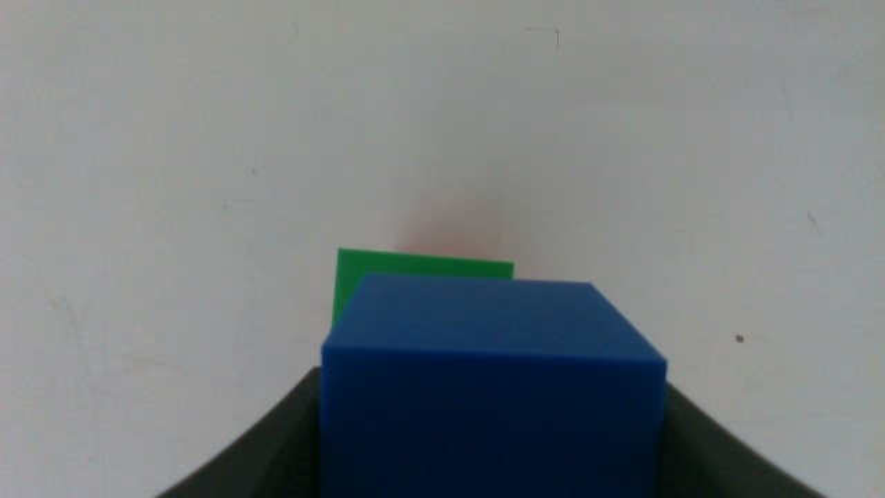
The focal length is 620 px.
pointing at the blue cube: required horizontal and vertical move 0.002 meters right; 0.018 meters up
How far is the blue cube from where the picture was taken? About 0.096 meters
